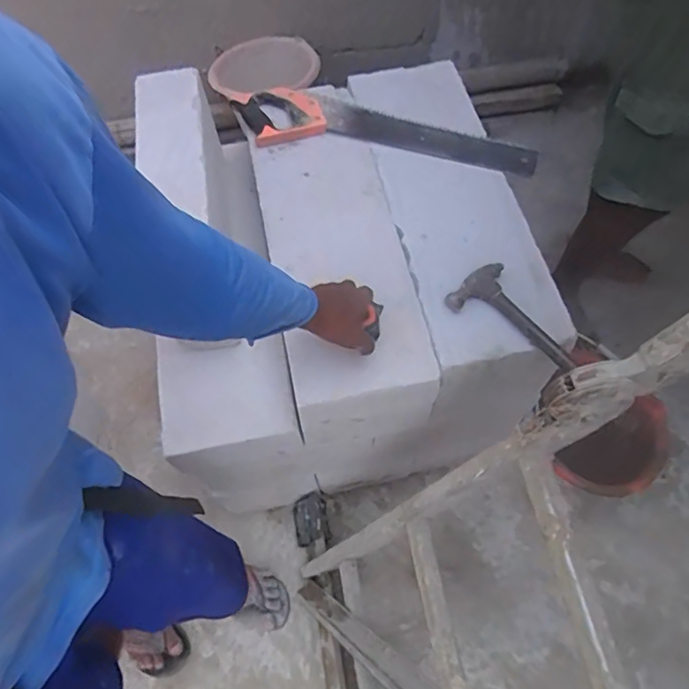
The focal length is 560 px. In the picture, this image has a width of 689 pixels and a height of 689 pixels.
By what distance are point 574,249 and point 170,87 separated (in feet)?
3.628

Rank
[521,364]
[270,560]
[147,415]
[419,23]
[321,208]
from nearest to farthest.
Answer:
[521,364], [321,208], [270,560], [147,415], [419,23]

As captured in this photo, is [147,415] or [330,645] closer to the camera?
[330,645]

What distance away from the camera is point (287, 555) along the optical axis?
116.5cm

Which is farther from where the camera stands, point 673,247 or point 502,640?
point 673,247

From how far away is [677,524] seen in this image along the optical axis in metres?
1.185

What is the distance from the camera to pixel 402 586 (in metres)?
1.133

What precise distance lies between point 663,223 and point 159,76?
120.0cm

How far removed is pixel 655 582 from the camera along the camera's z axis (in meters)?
1.131

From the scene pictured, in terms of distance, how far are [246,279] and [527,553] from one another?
0.926 metres

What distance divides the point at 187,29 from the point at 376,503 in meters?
1.273

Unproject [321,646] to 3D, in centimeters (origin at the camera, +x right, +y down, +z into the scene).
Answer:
(-4.4, 59.3, 109.3)

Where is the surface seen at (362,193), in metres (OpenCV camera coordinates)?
(0.029, -0.241, 0.886)

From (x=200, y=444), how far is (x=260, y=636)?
21.38 inches

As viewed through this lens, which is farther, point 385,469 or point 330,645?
point 385,469

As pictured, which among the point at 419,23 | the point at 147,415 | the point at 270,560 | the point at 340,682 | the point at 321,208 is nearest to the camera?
the point at 321,208

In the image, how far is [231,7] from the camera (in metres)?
1.429

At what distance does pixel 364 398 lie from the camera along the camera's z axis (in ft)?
2.398

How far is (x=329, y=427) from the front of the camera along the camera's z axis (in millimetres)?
807

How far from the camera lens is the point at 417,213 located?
86.2 cm

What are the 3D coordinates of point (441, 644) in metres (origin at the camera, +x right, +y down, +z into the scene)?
(0.126, 0.392, 0.727)

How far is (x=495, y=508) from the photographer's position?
46.81 inches

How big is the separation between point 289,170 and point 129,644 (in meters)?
0.917
